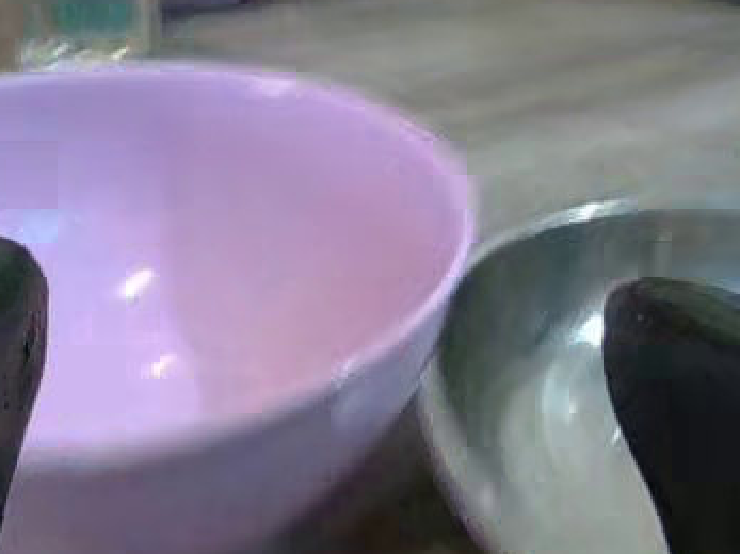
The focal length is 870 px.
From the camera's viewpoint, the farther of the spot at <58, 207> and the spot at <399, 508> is the spot at <58, 207>.
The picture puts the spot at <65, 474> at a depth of 10.0cm.
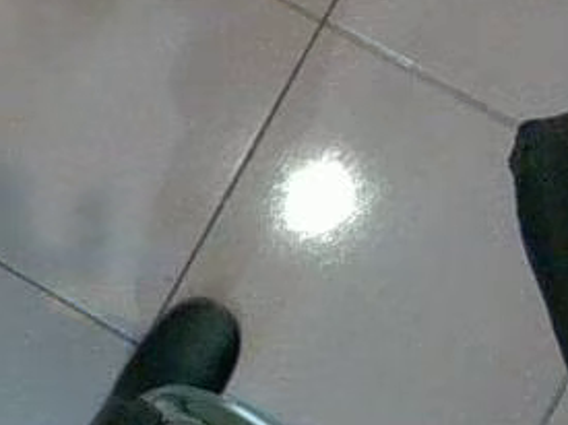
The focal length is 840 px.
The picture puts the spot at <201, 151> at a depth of 64.3cm.
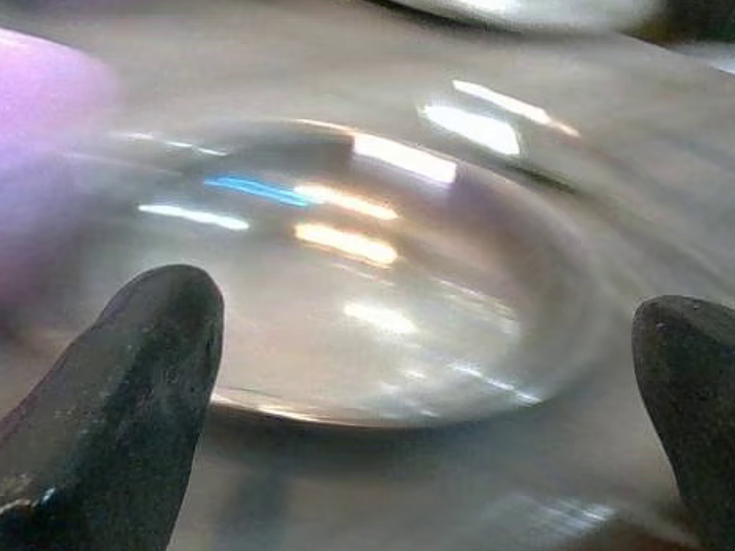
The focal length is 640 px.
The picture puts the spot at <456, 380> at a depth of 17.8cm.
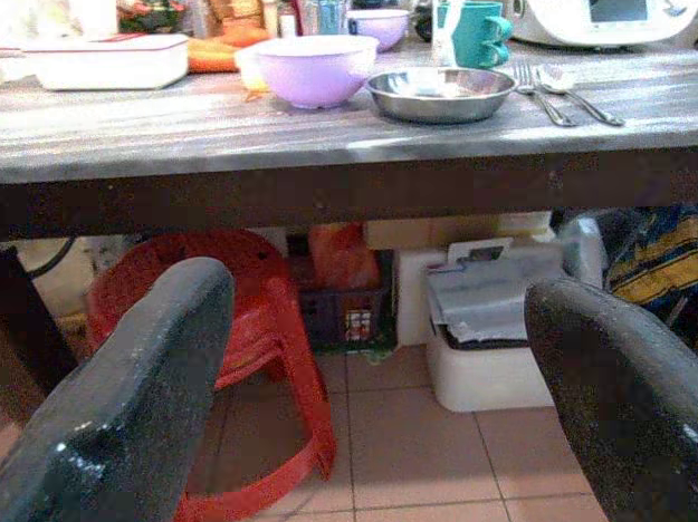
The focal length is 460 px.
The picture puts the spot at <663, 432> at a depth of 6.0cm.
